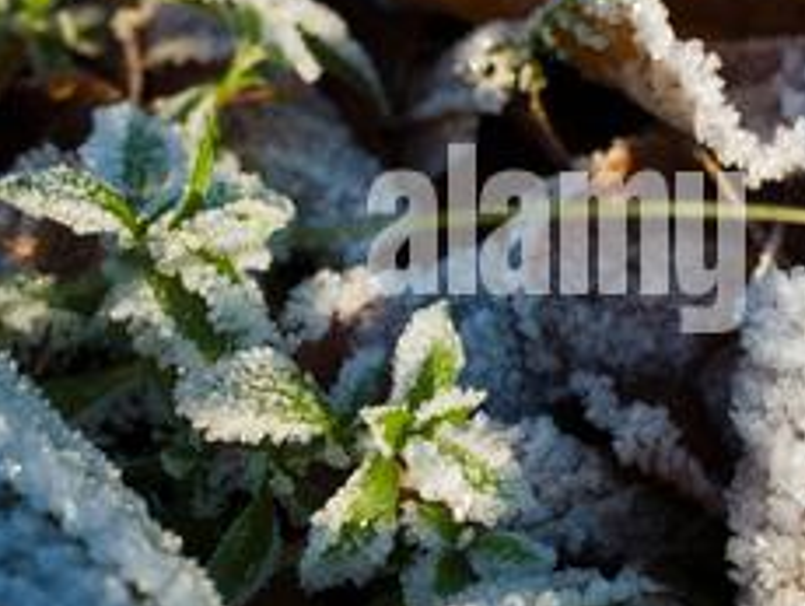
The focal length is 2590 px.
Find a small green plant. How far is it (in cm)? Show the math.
Position in the image: (250, 380)
Opposite edges: (82, 148), (467, 583)
Apparent size = sqrt((467 - 82)^2 + (583 - 148)^2) = 581 px
Actual size ≈ 4.9 cm
Distance from the camera = focal length * actual size / apparent size = 2590 * 4.9 / 581 = 21.8 cm
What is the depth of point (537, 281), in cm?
24.0
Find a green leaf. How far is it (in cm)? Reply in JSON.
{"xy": [68, 201], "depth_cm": 22.2}
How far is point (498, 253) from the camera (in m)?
0.240
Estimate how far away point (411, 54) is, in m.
0.281
